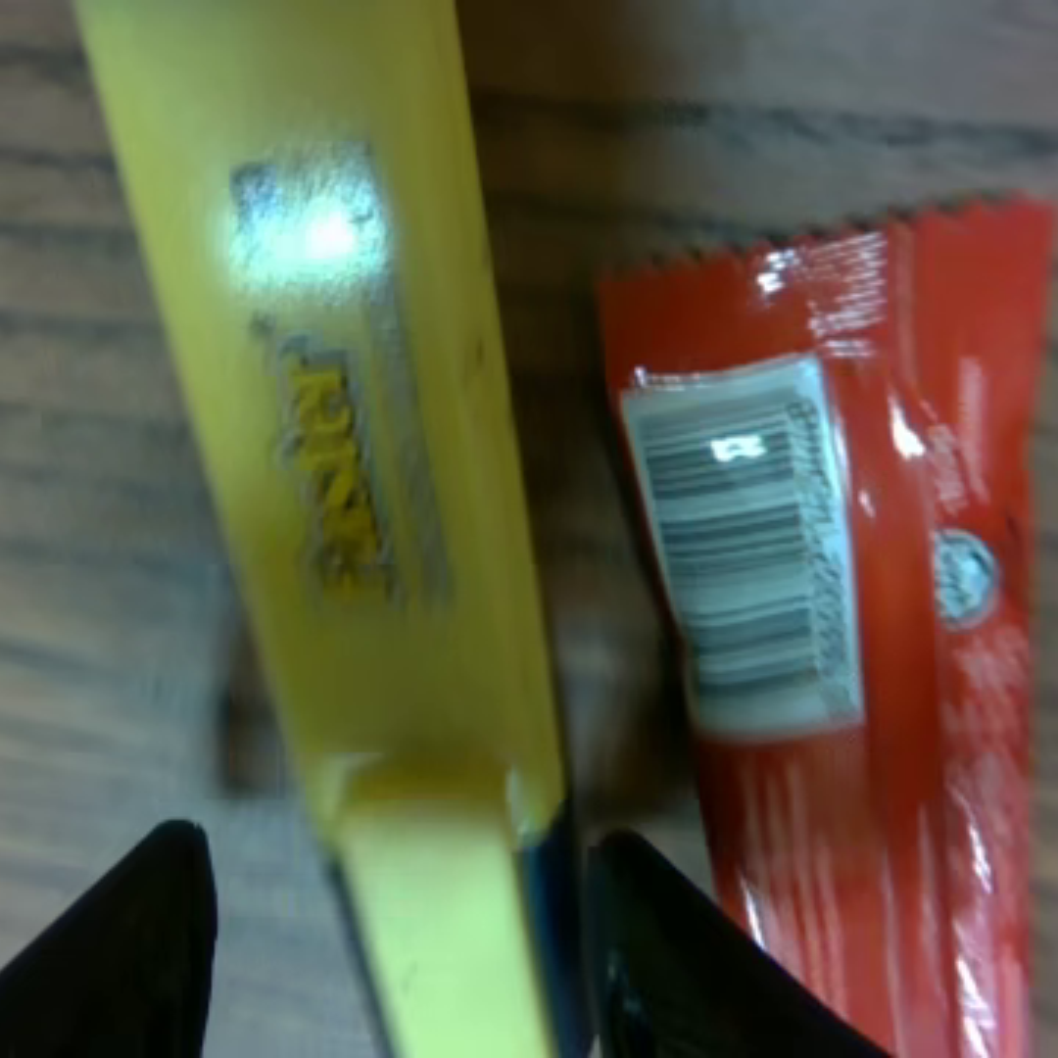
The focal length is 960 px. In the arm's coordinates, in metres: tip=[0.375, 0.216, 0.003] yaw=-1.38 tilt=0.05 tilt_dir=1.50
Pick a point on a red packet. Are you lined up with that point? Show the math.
Red packet: at (824, 357)
Going straight down, the gripper lands at: (407, 874)
Gap right in the image ≈ 0.033 m
Gap up in the image ≈ 0.052 m
Image right, in the arm's axes = (cos(yaw), sin(yaw)) = (cos(-1.38), sin(-1.38)) = (0.190, -0.982)
Image up, in the arm's axes = (-sin(yaw), cos(yaw)) = (0.982, 0.190)
Move = gap right * image right + gap up * image up = 0.033 * (0.190, -0.982) + 0.052 * (0.982, 0.190) = (0.057, -0.023) m
Goal = tip + move = (0.375, 0.216) + (0.057, -0.023) = (0.432, 0.193) m
Length of the move = sqrt(0.057^2 + (-0.023)^2) = 0.061 m
Lined up (within 0.02 m)? 0.061 >= 0.02, so no
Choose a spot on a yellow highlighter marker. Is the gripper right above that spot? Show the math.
Yellow highlighter marker: at (283, 101)
Going straight down, the gripper lands at: (407, 874)
Gap right in the image ≈ -0.007 m
Gap up in the image ≈ 0.071 m
Image right, in the arm's axes = (cos(yaw), sin(yaw)) = (cos(-1.38), sin(-1.38)) = (0.190, -0.982)
Image up, in the arm's axes = (-sin(yaw), cos(yaw)) = (0.982, 0.190)
Move = gap right * image right + gap up * image up = -0.007 * (0.190, -0.982) + 0.071 * (0.982, 0.190) = (0.068, 0.020) m
Goal = tip + move = (0.375, 0.216) + (0.068, 0.020) = (0.443, 0.236) m
Length of the move = sqrt(0.068^2 + 0.020^2) = 0.071 m
Lined up (within 0.02 m)? 0.071 >= 0.02, so no
